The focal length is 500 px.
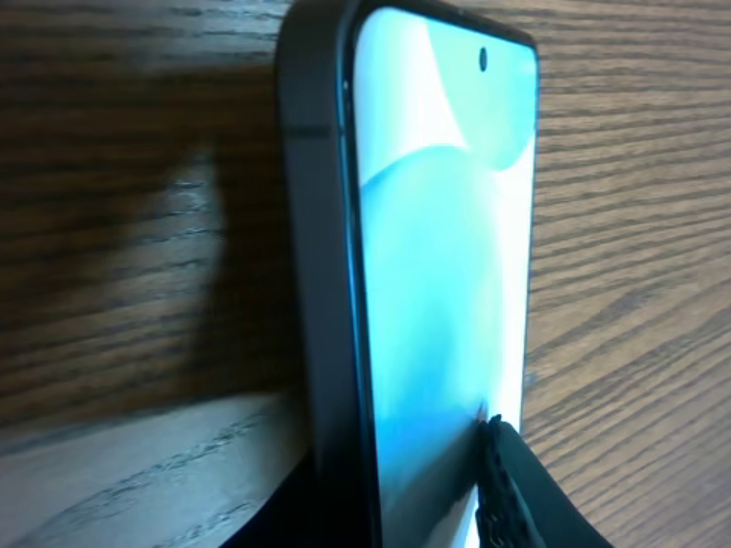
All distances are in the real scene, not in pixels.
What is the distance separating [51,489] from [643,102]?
156mm

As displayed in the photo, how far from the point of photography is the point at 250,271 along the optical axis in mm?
95

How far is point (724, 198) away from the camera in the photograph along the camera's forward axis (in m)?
0.148

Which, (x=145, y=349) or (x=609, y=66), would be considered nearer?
(x=145, y=349)

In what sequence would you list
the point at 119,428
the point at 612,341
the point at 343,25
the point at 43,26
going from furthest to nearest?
1. the point at 612,341
2. the point at 119,428
3. the point at 43,26
4. the point at 343,25

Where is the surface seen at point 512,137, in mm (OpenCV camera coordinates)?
(25, -23, 81)

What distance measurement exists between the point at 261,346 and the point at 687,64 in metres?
0.131

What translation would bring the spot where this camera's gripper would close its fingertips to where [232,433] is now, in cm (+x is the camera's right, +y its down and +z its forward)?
(-3.4, -0.1, 0.8)

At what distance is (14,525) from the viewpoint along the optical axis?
0.303 feet

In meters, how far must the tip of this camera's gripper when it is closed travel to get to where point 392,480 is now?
0.029

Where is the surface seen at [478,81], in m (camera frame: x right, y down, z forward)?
(0.017, -0.028, 0.071)

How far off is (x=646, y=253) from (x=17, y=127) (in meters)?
0.149

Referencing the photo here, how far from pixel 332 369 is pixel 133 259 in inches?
1.81

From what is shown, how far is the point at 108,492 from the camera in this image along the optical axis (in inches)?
3.82

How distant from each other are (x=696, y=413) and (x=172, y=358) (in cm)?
18.5

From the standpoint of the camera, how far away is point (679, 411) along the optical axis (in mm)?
172

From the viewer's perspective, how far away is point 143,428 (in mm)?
96

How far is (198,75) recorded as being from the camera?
8.3 centimetres

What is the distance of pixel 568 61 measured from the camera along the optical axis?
0.363ft

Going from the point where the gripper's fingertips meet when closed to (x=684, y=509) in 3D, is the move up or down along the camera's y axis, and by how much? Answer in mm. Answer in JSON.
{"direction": "down", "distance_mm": 65}

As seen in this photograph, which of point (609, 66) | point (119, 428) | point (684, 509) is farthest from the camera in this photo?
point (684, 509)

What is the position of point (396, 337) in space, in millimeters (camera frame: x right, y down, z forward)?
(4, 8, 64)

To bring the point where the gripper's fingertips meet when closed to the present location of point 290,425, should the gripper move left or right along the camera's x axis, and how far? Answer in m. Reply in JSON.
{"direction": "left", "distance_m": 0.023}

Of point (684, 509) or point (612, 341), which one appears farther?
point (684, 509)

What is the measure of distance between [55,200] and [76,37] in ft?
0.080

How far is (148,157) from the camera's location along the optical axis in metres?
0.083
